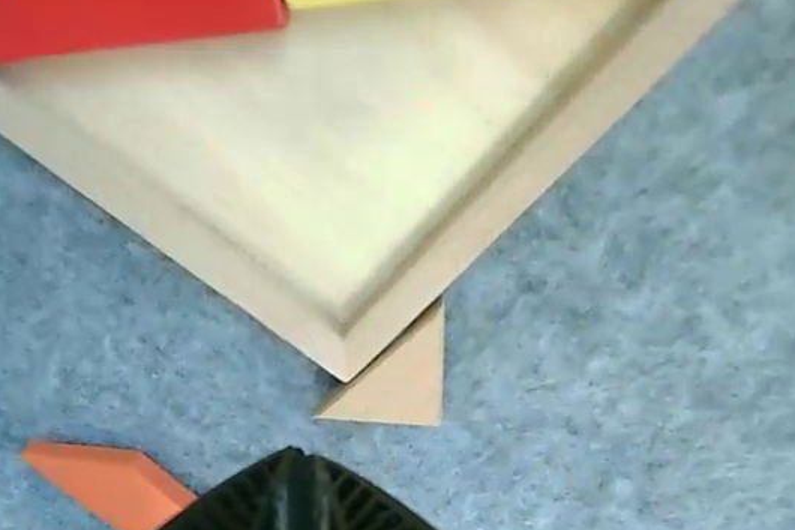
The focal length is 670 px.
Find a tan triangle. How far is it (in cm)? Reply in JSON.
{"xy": [396, 389], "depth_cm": 17.3}
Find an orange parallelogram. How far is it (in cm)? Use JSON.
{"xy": [110, 485], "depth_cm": 20.4}
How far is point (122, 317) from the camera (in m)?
0.182
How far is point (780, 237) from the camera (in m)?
0.151
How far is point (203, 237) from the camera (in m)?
0.158
